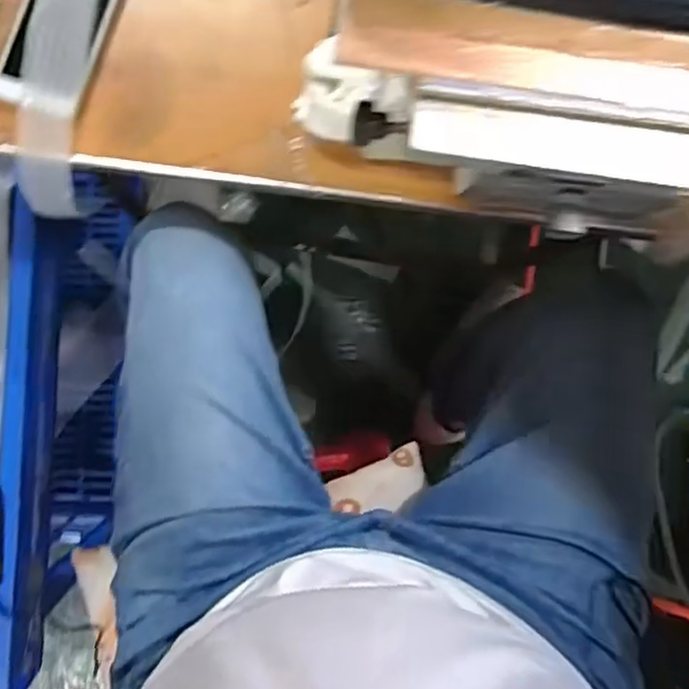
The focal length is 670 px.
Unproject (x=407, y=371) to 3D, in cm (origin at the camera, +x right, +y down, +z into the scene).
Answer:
(10.5, 4.7, 128.7)

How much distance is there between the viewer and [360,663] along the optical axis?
1.233 ft

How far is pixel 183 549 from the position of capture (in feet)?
1.77

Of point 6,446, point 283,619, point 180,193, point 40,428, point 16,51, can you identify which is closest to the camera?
point 283,619

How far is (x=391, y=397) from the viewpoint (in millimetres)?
1296

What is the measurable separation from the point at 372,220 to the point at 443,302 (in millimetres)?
195

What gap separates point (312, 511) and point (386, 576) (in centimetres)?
10.4

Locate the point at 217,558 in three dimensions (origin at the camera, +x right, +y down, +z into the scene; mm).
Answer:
(-105, 172, 547)

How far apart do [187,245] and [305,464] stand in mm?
224

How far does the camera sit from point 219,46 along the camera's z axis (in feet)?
1.77

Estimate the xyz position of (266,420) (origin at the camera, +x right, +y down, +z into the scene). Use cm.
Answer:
(-7.0, 6.5, 58.3)

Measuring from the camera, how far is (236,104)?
1.828 feet

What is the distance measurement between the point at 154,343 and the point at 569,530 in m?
0.38

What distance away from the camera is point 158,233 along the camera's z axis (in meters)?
0.57

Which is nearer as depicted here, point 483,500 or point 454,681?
point 454,681

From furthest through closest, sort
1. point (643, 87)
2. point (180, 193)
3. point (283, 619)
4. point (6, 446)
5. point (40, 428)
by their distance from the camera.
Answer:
point (180, 193), point (40, 428), point (6, 446), point (283, 619), point (643, 87)

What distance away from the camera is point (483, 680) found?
15.07 inches

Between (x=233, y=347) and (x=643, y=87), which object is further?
(x=233, y=347)

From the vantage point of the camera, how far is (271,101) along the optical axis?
1.843 ft

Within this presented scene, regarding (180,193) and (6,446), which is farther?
(180,193)

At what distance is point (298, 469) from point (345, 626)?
21.5 centimetres

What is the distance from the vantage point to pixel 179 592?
1.774ft

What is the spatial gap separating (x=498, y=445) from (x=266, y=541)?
23.2 centimetres
